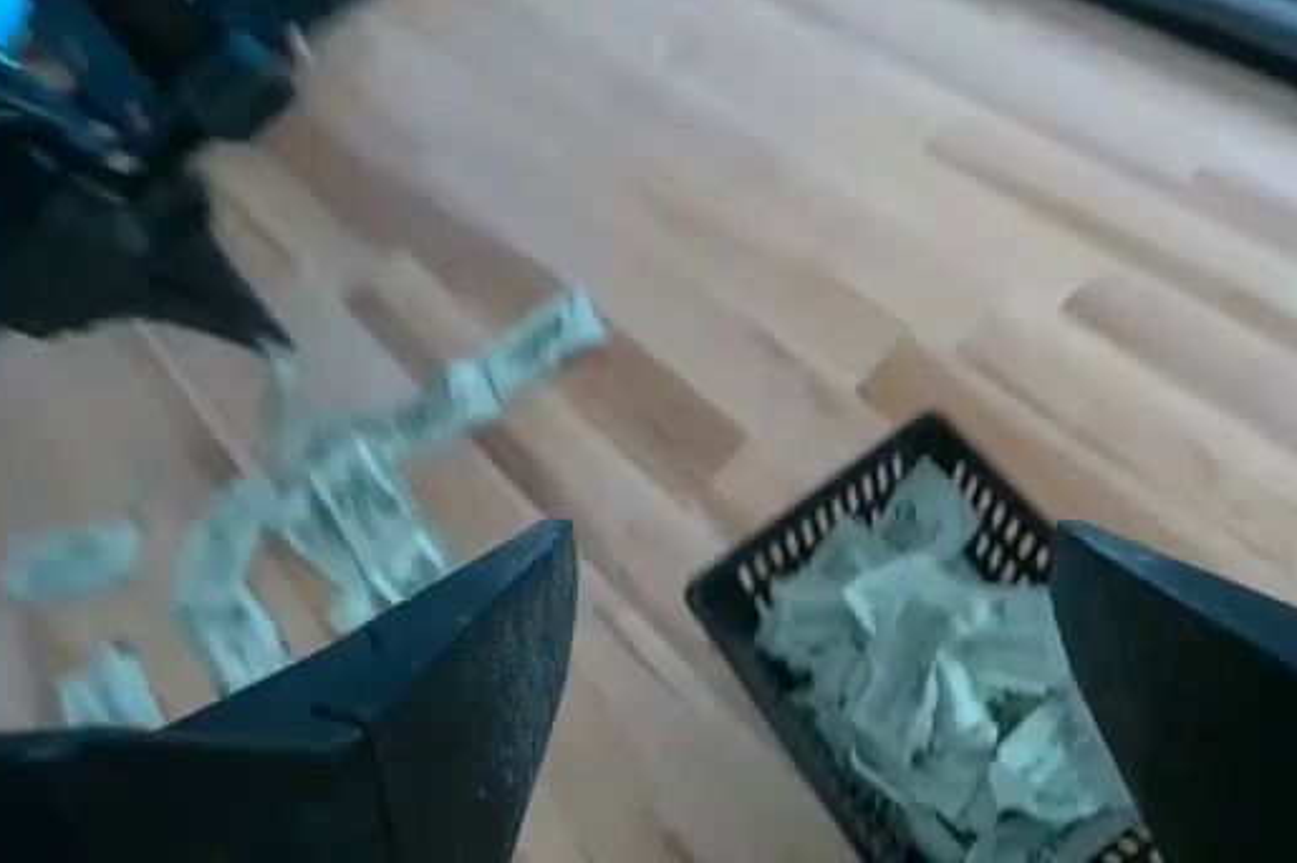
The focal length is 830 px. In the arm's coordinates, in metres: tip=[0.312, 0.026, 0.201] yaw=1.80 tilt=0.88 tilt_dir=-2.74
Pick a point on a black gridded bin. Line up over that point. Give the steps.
Black gridded bin: at (1005, 551)
Spot straight below the gripper: (893, 734)
Error right in the image ≈ 0.043 m
Error up in the image ≈ 0.061 m
Image right, in the arm's axes = (cos(yaw), sin(yaw)) = (cos(1.80), sin(1.80)) = (-0.227, 0.974)
Image up, in the arm's axes = (-sin(yaw), cos(yaw)) = (-0.974, -0.227)
Move = error right × image right + error up × image up = 0.043 × (-0.227, 0.974) + 0.061 × (-0.974, -0.227) = (-0.069, 0.028) m
Goal = tip + move = (0.312, 0.026) + (-0.069, 0.028) = (0.243, 0.054) m
Distance to move = √((-0.069)² + 0.028²) = 0.074 m
Already lined up (within 0.02 m)? 0.074 ≥ 0.02, so no
